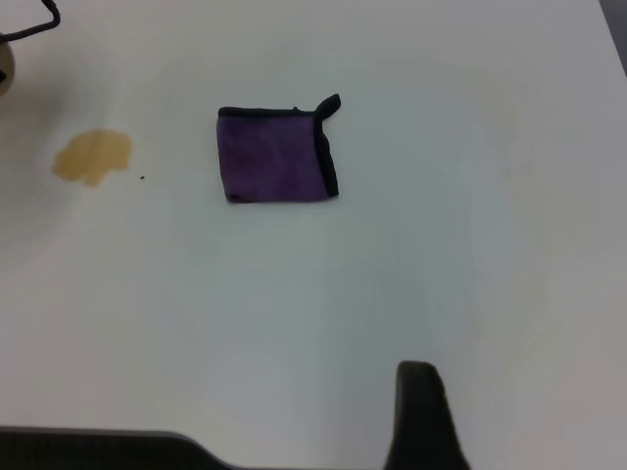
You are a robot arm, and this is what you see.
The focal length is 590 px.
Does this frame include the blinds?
No
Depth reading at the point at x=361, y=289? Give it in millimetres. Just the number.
530
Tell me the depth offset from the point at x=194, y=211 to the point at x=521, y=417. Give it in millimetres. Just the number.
-100
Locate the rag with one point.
x=277, y=158
